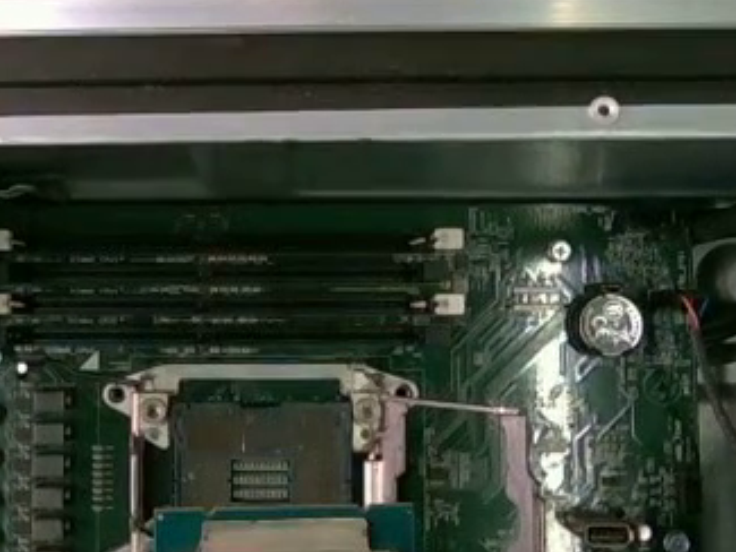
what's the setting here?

inside an open computer case

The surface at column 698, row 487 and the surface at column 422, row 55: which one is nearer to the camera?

surface at column 422, row 55

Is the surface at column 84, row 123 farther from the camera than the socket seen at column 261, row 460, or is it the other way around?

socket seen at column 261, row 460

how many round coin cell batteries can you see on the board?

one

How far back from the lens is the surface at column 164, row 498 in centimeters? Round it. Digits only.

29

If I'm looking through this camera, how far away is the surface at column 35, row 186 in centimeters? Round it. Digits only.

27

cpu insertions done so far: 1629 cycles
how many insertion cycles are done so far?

1629 cycles

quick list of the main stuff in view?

motherboard, cpu, cpu socket, memory slots, coin cell battery, wires, metal rail

